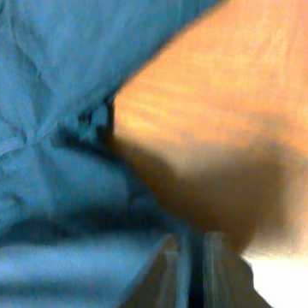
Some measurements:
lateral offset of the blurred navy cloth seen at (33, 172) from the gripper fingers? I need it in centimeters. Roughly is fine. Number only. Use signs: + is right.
-19
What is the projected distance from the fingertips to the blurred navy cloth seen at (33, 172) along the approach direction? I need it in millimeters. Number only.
209
